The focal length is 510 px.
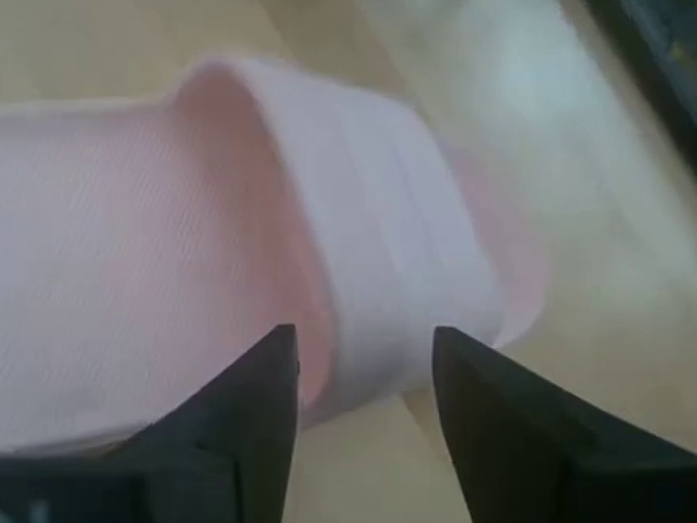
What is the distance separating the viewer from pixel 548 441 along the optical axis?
6.8 cm

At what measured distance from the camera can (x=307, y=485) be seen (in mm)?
162

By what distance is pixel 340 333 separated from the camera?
11.2cm

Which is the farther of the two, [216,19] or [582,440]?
[216,19]

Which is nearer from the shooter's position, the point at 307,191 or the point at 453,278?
the point at 307,191

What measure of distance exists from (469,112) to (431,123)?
0.093ft

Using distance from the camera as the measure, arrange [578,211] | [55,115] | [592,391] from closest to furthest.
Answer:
[55,115] → [592,391] → [578,211]

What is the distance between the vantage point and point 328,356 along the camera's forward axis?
113mm

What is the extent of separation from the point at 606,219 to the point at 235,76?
0.24m

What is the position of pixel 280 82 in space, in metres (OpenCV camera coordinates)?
(-0.017, -0.045, 0.127)

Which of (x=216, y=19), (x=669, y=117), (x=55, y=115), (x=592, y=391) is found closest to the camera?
(x=55, y=115)

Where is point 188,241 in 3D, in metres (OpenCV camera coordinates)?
(-0.045, -0.005, 0.140)

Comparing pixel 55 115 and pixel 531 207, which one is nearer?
pixel 55 115

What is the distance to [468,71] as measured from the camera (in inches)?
10.38

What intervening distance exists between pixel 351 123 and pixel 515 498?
0.319 ft

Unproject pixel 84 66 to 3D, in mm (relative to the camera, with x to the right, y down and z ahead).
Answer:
(-86, -63, 162)

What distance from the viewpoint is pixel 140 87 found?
0.17 meters

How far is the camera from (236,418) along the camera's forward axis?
63 mm

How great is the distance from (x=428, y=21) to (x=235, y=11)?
0.347ft

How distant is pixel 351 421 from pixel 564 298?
135 mm

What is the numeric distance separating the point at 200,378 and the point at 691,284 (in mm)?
310

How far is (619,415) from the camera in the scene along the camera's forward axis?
0.07 metres

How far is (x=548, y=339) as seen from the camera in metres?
0.24
